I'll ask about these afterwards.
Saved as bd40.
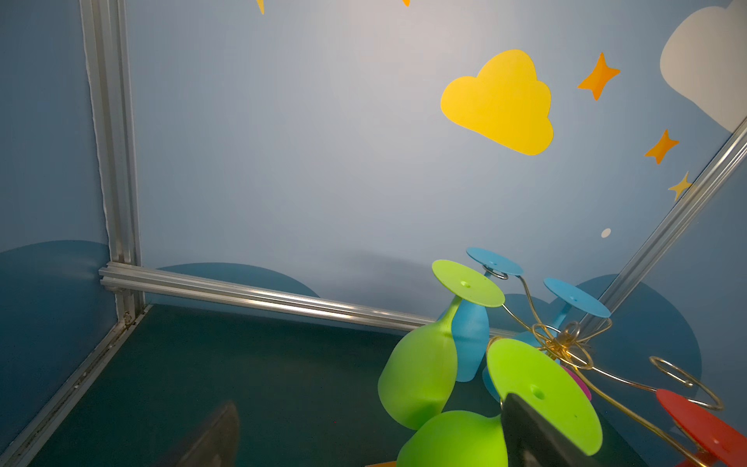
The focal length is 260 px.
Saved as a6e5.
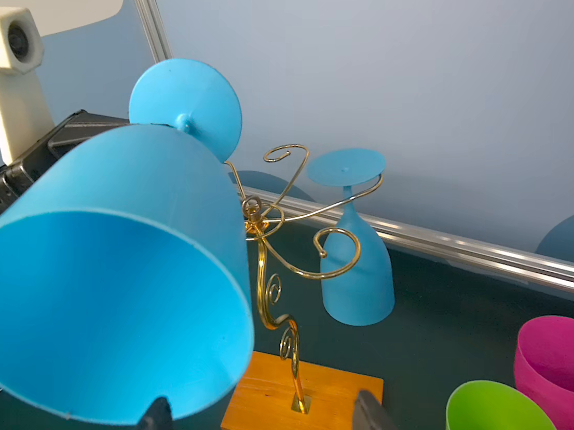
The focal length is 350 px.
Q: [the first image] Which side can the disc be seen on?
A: right
